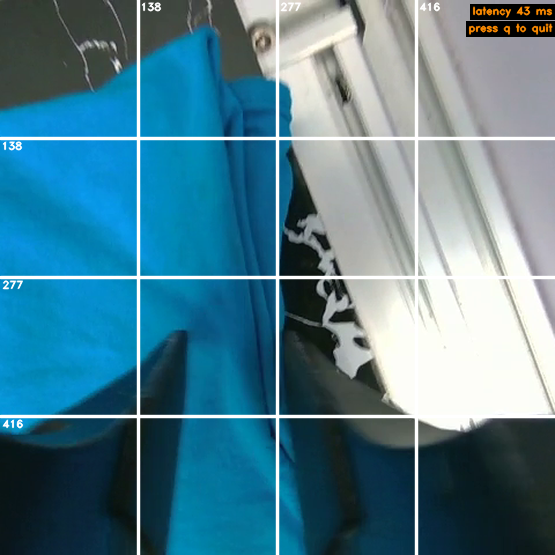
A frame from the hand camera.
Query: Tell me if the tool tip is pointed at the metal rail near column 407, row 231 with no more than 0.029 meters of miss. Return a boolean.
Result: false
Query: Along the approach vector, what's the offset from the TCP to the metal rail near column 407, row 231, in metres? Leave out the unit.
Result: 0.04
